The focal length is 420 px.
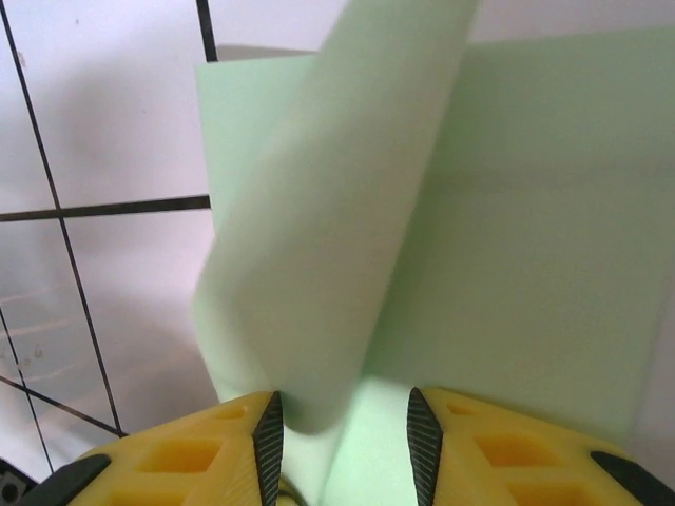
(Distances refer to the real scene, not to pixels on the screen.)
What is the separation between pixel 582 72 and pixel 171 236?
112 millimetres

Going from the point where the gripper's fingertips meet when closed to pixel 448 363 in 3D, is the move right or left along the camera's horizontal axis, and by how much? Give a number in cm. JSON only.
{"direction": "right", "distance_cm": 2.2}

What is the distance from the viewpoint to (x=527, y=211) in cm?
7.2

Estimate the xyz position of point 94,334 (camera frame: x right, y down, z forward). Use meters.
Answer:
(-0.102, 0.032, 0.174)

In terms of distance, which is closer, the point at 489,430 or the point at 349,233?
the point at 489,430

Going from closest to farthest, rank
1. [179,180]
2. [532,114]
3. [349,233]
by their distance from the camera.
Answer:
[532,114]
[349,233]
[179,180]

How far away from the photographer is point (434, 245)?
0.272 ft

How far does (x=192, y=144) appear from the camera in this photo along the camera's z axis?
0.113 meters

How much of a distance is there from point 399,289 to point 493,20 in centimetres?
5.2

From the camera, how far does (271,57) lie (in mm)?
92

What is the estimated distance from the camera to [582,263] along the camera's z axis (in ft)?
0.229

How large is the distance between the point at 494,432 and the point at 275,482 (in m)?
0.055

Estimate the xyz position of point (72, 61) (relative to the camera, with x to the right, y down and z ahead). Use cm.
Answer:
(-8.5, -6.3, 13.2)

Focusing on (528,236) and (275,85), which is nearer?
(528,236)

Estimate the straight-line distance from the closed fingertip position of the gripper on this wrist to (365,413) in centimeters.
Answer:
1.2

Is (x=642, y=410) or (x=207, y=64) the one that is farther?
(x=207, y=64)

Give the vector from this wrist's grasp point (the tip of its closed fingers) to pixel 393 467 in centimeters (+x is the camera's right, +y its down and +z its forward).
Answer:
(1.2, 1.8, 0.9)

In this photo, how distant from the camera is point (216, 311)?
0.407 ft

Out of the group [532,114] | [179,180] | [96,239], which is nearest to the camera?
[532,114]

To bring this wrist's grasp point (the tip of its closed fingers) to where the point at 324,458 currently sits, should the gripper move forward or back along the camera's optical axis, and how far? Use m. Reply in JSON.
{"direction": "forward", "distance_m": 0.021}

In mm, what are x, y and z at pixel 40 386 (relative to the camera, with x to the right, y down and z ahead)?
(-163, 71, 226)

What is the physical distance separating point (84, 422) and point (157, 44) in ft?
0.608

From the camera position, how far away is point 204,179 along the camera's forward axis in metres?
0.113

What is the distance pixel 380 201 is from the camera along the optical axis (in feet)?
0.281

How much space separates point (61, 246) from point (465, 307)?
0.538 feet

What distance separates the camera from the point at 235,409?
0.080 m
